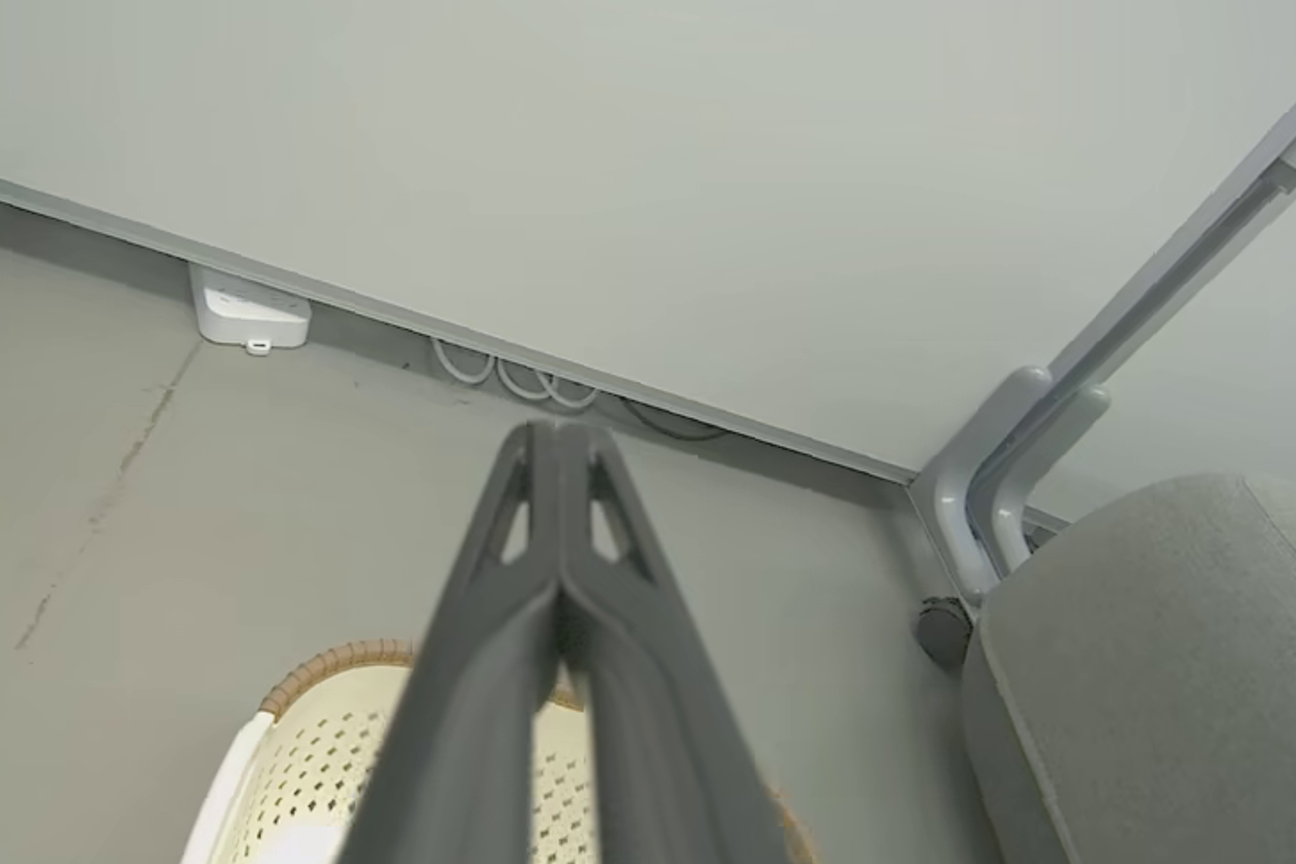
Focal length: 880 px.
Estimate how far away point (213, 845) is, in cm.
32.2
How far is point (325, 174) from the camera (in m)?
0.685
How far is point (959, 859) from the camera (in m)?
0.669
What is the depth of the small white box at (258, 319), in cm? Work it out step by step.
Physical size ≈ 9.6 cm
Opposite edges: (194, 299), (305, 334)
Apparent size = √((305 − 194)² + (334 − 299)²) = 116 px
Depth = focal length × physical size / apparent size = 880 × 9.6 / 116 = 72.8 cm
